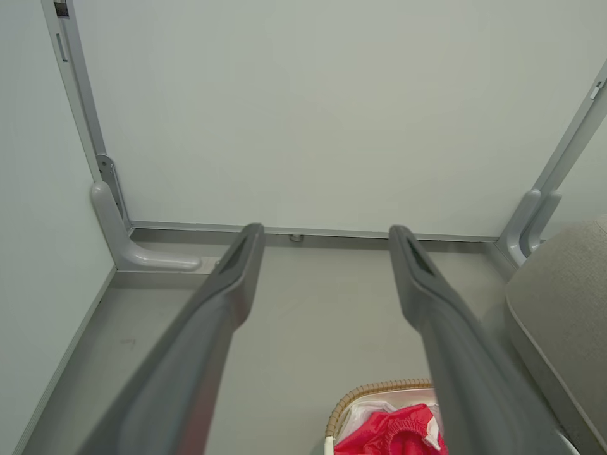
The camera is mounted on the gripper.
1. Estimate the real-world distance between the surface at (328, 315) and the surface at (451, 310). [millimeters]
~610 mm
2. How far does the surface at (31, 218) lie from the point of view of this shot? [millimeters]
~367 mm
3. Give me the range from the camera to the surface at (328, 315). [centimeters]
~65.7 cm
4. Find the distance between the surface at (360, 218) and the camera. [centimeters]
~74.1 cm
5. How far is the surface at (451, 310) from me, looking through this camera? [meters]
~0.071 m
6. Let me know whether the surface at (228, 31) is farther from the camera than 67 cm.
no
